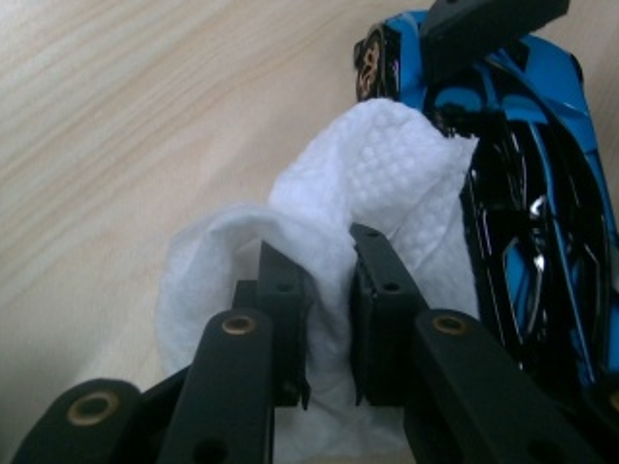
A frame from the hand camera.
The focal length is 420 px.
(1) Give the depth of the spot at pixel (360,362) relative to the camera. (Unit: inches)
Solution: 2.9 in
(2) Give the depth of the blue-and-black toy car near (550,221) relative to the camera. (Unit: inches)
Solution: 3.9 in
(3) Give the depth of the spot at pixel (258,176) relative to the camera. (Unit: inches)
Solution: 4.9 in
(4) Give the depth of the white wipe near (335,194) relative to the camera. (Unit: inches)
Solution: 3.3 in
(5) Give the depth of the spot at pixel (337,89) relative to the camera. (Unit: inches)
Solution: 5.7 in
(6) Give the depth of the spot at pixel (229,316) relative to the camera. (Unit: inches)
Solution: 2.6 in
